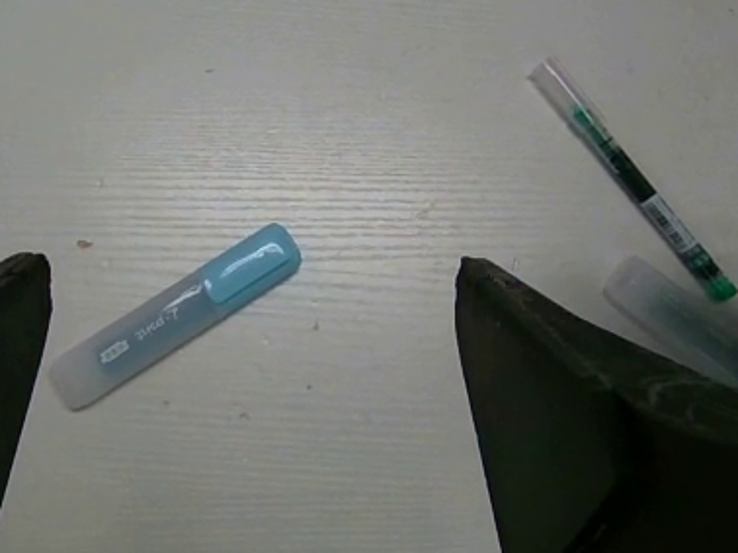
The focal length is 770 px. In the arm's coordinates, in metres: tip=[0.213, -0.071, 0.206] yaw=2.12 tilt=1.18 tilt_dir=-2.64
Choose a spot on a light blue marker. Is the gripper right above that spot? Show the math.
Light blue marker: pixel (180, 317)
Going straight down, the gripper lands at: (219, 353)
Gap right in the picture: about -0.017 m
Gap up in the picture: about 0.014 m
Picture right, in the arm's axes = (cos(yaw), sin(yaw)) = (cos(2.12), sin(2.12)) = (-0.522, 0.853)
Picture up, in the arm's axes = (-sin(yaw), cos(yaw)) = (-0.853, -0.522)
Move = gap right * picture right + gap up * picture up = -0.017 * (-0.522, 0.853) + 0.014 * (-0.853, -0.522) = (-0.003, -0.022) m
Goal = tip + move = (0.213, -0.071) + (-0.003, -0.022) = (0.210, -0.093) m
Length of the move = sqrt((-0.003)^2 + (-0.022)^2) = 0.022 m
Lined up (within 0.02 m)? 0.022 >= 0.02, so no
